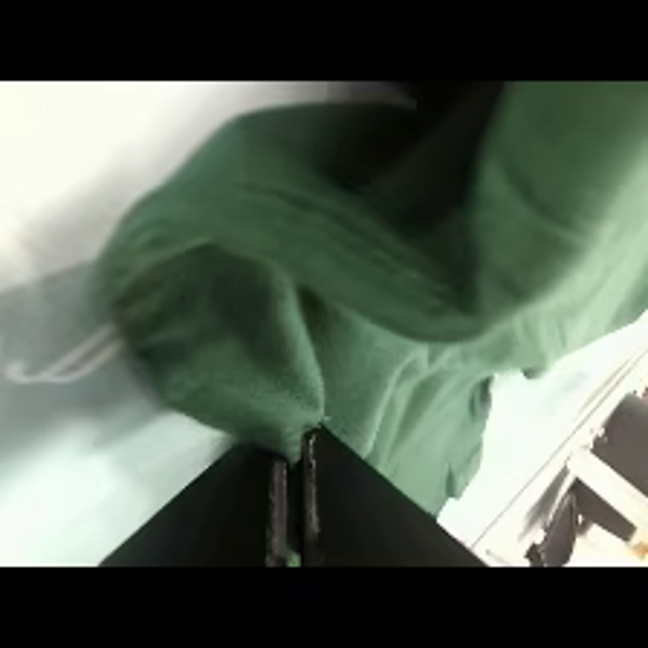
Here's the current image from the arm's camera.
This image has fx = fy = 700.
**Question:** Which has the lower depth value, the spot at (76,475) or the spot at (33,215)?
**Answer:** spot at (33,215)

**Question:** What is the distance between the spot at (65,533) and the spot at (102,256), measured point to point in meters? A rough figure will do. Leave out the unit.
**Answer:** 0.06

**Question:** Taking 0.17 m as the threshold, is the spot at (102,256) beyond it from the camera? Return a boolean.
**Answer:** False

